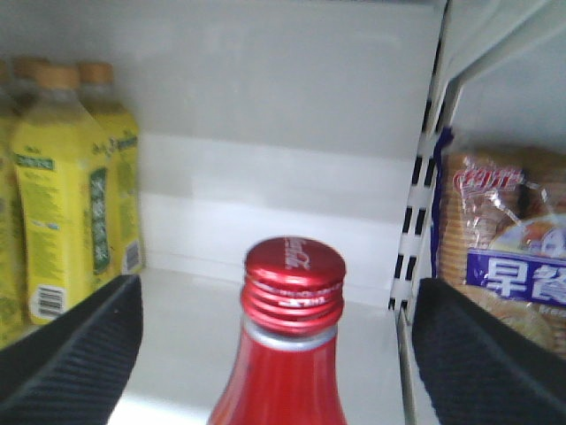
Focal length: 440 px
cap position in the image: (x=295, y=279)
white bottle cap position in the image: white bottle cap not visible
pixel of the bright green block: can't see any bright green block
farther of the spot at (x=465, y=256) and the spot at (x=252, y=113): the spot at (x=252, y=113)
the spot at (x=287, y=51) range from camera: 38 centimetres
